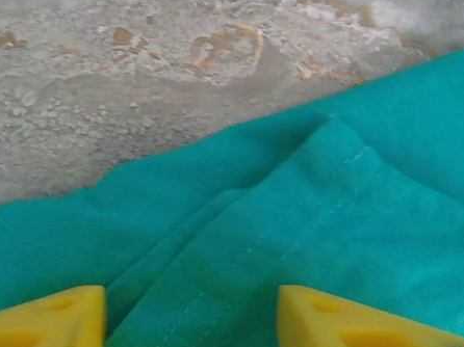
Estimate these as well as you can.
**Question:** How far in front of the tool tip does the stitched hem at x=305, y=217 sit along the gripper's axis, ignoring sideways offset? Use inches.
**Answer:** 0.4 in

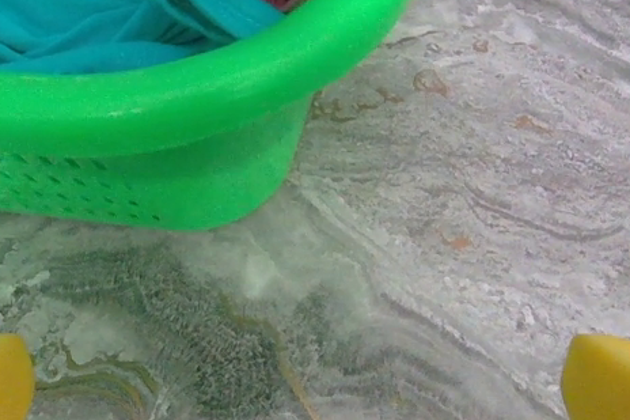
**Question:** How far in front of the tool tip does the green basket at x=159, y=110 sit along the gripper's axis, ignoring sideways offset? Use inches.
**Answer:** 0.5 in

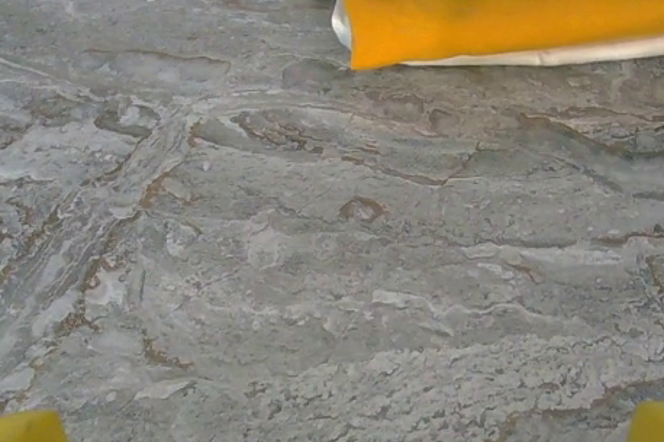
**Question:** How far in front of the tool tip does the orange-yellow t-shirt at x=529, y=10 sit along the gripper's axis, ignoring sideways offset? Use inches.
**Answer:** 6.5 in

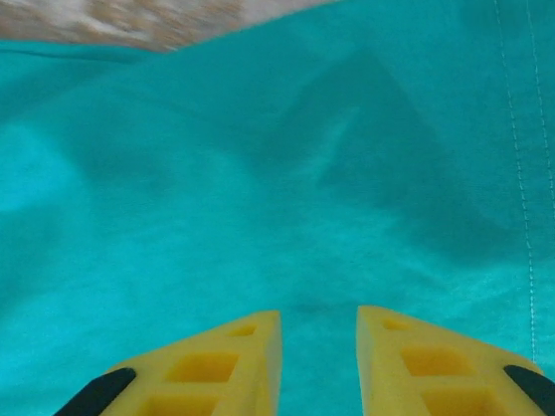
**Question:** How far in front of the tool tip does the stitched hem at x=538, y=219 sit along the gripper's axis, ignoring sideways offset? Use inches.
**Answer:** 1.1 in

